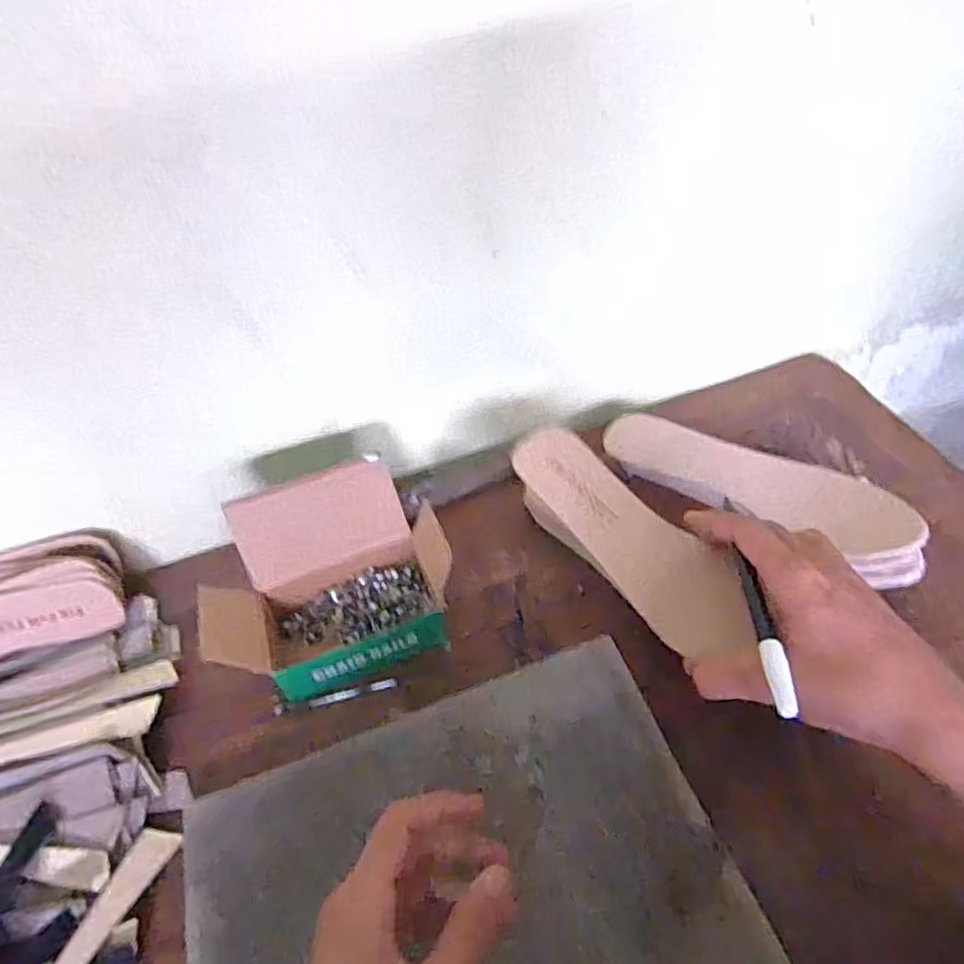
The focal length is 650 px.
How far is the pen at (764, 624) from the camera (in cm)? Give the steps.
Opposite edges: (740, 552), (789, 720)
Real size across the line of sight ≈ 9.3 cm
Size in the image = √((789 - 740)² + (720 - 552)²) = 175 px
Distance = focal length × real size / size in the image = 650 × 9.3 / 175 = 34.5 cm
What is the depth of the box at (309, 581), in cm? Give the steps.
Opposite edges: (197, 587), (446, 587)
Real size across the line of sight ≈ 17.7 cm
Size in the image = 446 - 197 = 249 px
Distance = focal length × real size / size in the image = 650 × 17.7 / 249 = 46.2 cm
